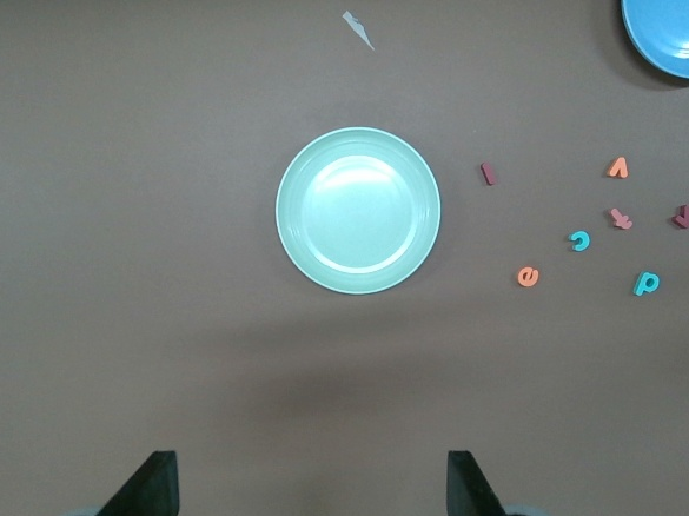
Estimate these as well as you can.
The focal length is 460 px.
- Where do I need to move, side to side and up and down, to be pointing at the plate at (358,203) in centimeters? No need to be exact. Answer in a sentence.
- Aligning the claw with the plate at (358,203) in the gripper's frame takes 3 cm to the right and 13 cm up.
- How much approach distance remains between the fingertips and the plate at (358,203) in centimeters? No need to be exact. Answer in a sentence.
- Only counting the approach direction, the plate at (358,203) is forward of the fingertip plane by 41 cm.
